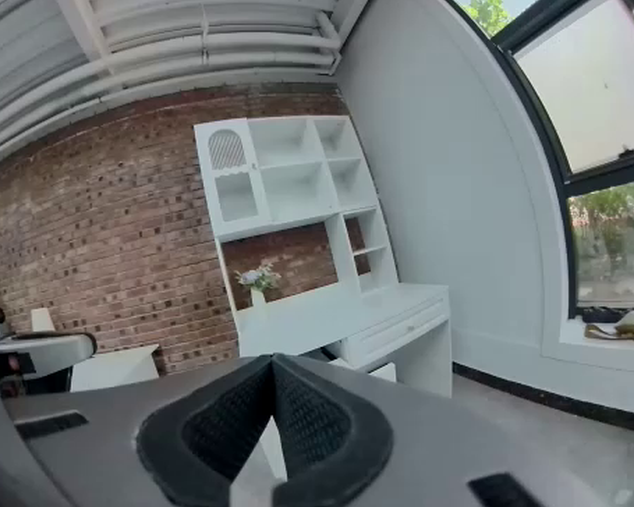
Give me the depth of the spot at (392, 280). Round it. 1.4 meters
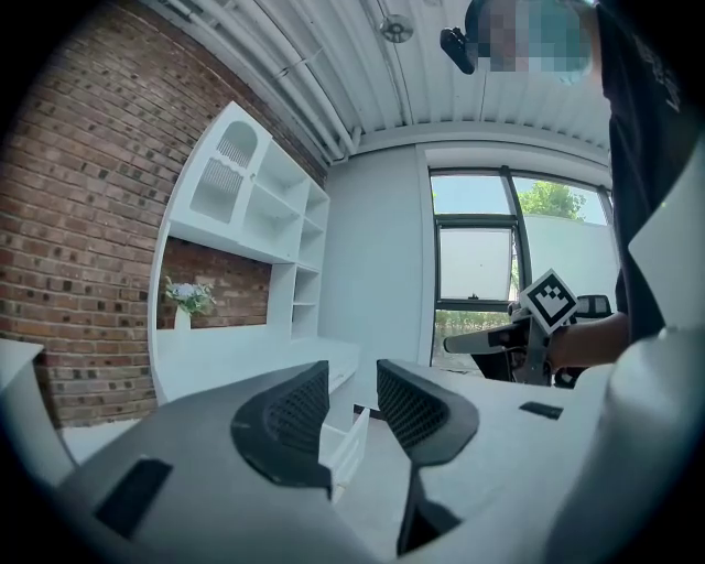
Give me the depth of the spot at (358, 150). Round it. 1.6 meters
